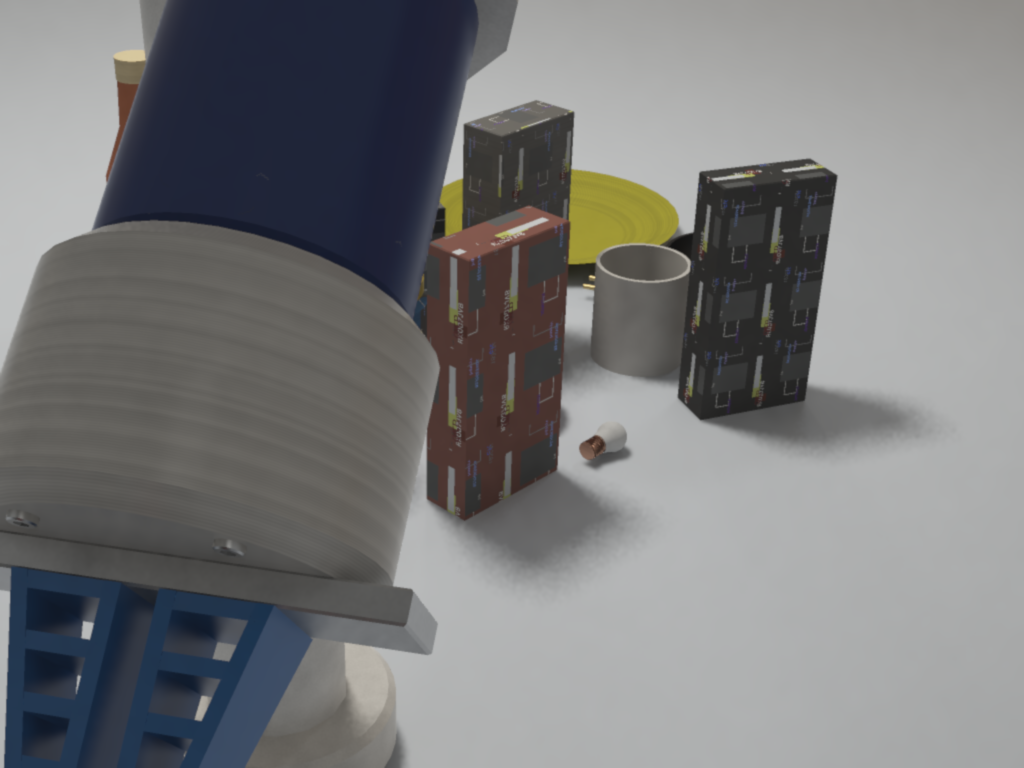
the mug at pixel [639, 309] to the bulb at pixel [604, 440] straight line: 5.4 in.
depth of the box at pixel [754, 286]: 41.4 in.
measured depth of the surface at [487, 191]: 42.7 in.
true distance the box at pixel [754, 286] to the surface at [487, 191]: 8.3 in.
depth reading for the bulb at pixel [604, 440]: 40.6 in.
the surface at [868, 389] camera distance: 45.0 in.
